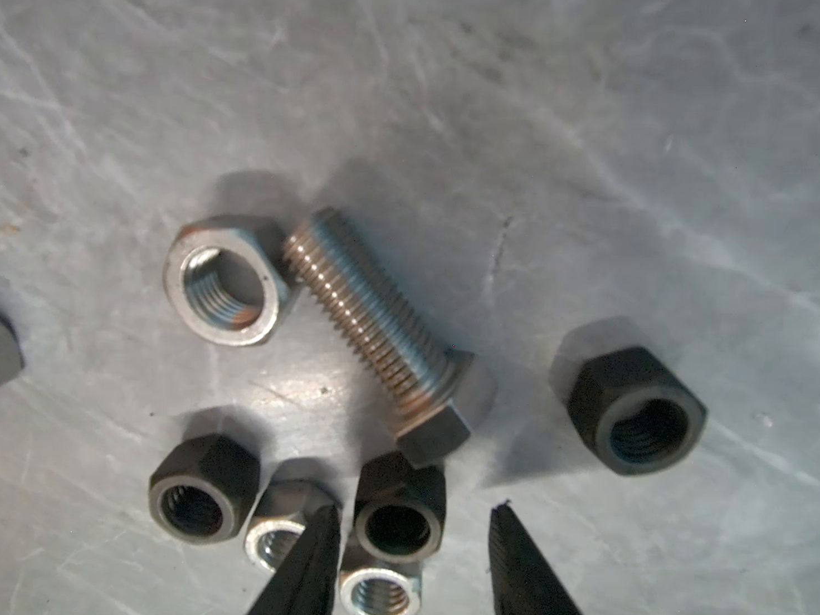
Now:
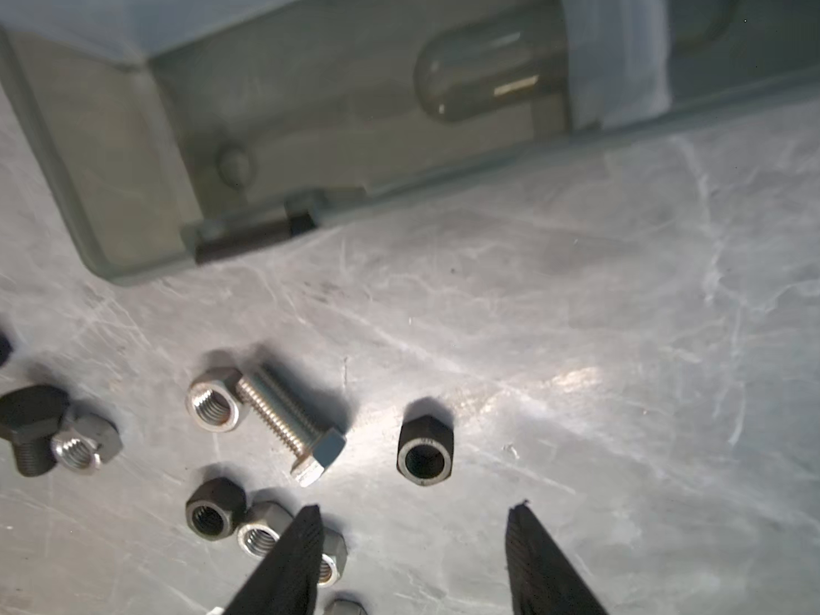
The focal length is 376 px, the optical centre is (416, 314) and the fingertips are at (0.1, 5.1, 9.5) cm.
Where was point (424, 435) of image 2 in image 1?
[662, 384]
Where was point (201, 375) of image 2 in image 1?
[200, 226]
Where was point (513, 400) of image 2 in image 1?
[808, 331]
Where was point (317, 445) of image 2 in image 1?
[455, 393]
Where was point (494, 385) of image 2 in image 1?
[784, 299]
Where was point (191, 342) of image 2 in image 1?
[179, 153]
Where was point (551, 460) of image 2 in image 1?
out of view
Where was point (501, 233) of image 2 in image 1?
out of view
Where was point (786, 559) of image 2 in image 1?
out of view
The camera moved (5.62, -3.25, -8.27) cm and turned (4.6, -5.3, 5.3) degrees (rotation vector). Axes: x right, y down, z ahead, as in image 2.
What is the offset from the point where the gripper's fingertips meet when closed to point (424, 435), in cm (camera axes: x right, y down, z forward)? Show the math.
Same point in image 1: (662, 384)
Lens distortion: small
Corrected for the turn = (662, 384) rotated by (-4.6, 5.3, -5.3) degrees = (727, 395)
Parallax in x = 727 - 424 = 303 px
Pixels from centre = 727 - 416 = 311 px
Depth = (focal length * move right - pixels from centre * move ahead) / parallax = (376 * 5.62 - 311 * (-8.27)) / 303 = (2113.12 - (-2571.97)) / 303 = 4685.09 / 303 = 15.5 cm
Right of the camera ≈ 0.3 cm
Down from the camera ≈ 4.6 cm
From the fingertips = (right, down, depth) - fingertips = (0.3, 4.6, 15.5) - (0.1, 5.1, 9.5) = (0.2, -0.5, 6.0) cm
Would closing now pinch that exact spot? no
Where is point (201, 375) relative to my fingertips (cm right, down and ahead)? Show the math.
Same point in image 1: (200, 226)
Lens distortion: small
Corrected for the turn = (200, 226) rotated by (-4.6, 5.3, -5.3) degrees = (241, 278)
Parallax in y = 278 - 375 = -97 px
Pixels from centre = 278 - 314 = -36 px
Depth = (focal length * move down - pixels from centre * move ahead) / parallax = (376 * (-3.25) - (-36) * (-8.27)) / (-97) = (-1222 - 297.72) / (-97) = -1519.72 / (-97) = 15.7 cm
Right of the camera = (x - centre x) * depth / focal length = (201 - 416) * 15.7 / 376 = -9.0 cm
Down from the camera = (y - centre y) * depth / focal length = (375 - 314) * 15.7 / 376 = 2.5 cm
From the fingertips = (right, down, depth) - fingertips = (-9.0, 2.5, 15.7) - (0.1, 5.1, 9.5) = (-9.1, -2.6, 6.2) cm
Would closing now pinch that exact spot? no
